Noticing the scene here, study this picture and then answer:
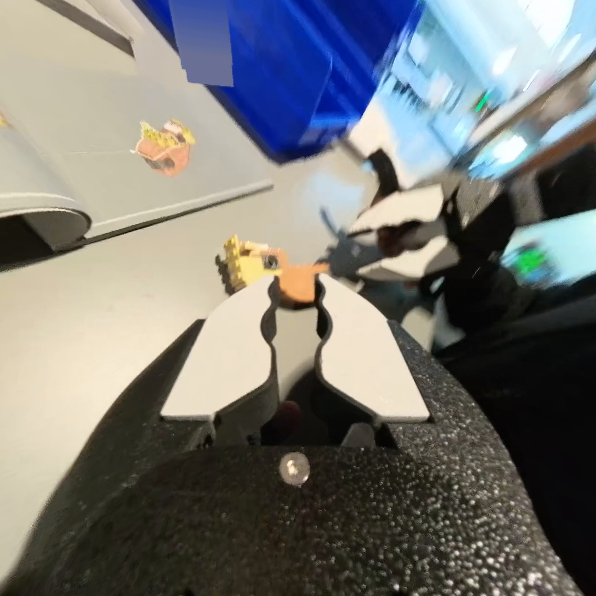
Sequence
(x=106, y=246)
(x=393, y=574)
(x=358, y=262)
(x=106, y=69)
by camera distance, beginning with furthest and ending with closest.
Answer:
(x=358, y=262)
(x=106, y=69)
(x=106, y=246)
(x=393, y=574)

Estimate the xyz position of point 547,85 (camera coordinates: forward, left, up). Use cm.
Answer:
(380.8, -380.4, 324.1)

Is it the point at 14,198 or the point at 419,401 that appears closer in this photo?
the point at 419,401

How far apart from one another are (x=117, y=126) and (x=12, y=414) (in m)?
0.185

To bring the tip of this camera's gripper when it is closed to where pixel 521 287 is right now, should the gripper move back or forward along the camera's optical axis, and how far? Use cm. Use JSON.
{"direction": "forward", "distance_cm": 18.7}

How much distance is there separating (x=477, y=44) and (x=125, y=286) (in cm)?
635.0

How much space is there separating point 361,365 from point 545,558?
0.047 metres

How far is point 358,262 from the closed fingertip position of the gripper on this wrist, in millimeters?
183

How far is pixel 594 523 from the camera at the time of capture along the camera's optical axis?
0.466 feet

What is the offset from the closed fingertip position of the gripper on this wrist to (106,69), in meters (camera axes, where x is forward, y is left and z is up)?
(0.051, 0.148, 0.167)

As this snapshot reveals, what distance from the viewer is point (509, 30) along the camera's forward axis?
3.816 m

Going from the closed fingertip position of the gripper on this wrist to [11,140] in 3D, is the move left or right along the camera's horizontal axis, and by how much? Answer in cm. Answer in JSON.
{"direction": "left", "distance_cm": 12.0}

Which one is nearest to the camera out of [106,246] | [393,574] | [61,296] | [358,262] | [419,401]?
[393,574]

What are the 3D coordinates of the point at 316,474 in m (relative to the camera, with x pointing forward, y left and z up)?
(0.048, -0.004, -0.034)

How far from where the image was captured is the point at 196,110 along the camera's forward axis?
0.241 m

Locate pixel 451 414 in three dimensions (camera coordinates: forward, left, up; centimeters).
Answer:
(6.3, -3.9, -2.9)

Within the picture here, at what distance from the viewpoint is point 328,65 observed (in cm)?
22.7

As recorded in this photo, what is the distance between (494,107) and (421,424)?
6183 mm

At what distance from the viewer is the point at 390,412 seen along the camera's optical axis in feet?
0.207

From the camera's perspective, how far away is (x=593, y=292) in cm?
26.1

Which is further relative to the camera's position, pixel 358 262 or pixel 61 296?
pixel 358 262

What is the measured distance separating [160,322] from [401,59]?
5.893 metres

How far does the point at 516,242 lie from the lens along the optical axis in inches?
130.56

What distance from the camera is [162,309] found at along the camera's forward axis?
14.3cm

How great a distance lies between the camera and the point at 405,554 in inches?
1.54

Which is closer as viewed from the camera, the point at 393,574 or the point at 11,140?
the point at 393,574

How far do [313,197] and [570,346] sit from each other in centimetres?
28.5
